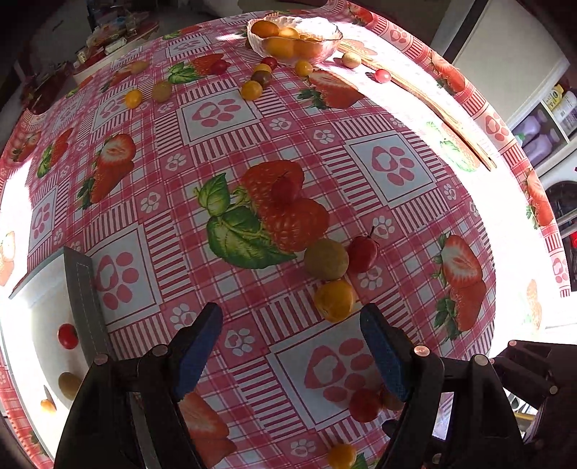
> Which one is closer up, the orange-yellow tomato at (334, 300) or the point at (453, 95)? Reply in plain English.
Comparing the orange-yellow tomato at (334, 300) and the point at (453, 95), the smaller distance from the camera belongs to the orange-yellow tomato at (334, 300).
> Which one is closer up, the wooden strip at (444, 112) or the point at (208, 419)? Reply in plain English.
Comparing the wooden strip at (444, 112) and the point at (208, 419), the smaller distance from the camera belongs to the point at (208, 419).
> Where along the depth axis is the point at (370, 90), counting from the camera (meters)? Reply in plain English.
The camera is separated from the point at (370, 90) by 0.213m.
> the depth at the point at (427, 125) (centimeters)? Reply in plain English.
The point at (427, 125) appears at a camera distance of 20.4cm.
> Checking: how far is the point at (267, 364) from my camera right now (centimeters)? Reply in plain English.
The estimated depth of the point at (267, 364) from the camera is 12.7cm.
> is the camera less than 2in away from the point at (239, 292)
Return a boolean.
False
